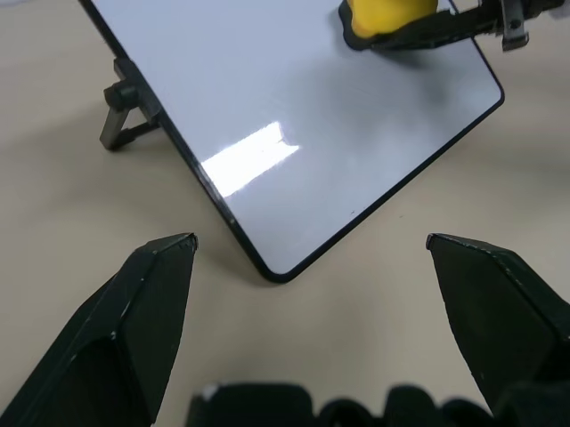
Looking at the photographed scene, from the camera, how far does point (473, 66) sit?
0.934 ft

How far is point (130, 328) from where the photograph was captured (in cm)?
6.1

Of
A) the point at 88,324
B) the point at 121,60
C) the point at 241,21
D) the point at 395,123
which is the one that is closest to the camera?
the point at 88,324

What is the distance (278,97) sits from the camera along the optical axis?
20.0 cm

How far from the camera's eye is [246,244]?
17.8cm

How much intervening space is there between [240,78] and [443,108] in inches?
6.21

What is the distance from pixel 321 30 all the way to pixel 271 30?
0.120 ft

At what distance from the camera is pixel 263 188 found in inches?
7.35

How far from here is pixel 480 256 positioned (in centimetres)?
7.8

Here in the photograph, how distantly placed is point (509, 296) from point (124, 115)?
0.579 feet

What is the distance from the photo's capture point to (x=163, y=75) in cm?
17.2

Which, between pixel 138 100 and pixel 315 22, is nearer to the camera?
pixel 138 100

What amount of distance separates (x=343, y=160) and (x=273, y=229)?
0.064m

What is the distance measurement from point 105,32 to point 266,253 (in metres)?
0.131

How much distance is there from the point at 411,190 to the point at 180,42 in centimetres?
16.8

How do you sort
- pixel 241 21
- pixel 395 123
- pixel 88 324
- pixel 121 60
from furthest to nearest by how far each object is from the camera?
pixel 395 123 → pixel 241 21 → pixel 121 60 → pixel 88 324

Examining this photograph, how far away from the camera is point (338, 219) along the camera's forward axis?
8.00 inches

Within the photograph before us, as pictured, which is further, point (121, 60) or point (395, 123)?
point (395, 123)

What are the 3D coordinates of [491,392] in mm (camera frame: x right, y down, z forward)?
(44, 38, 74)

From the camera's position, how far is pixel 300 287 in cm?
19.0

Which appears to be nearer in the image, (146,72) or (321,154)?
(146,72)

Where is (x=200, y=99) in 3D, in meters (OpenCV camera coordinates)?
(-0.043, -0.059, 0.179)

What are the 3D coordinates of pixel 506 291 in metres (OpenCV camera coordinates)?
(0.044, 0.015, 0.069)
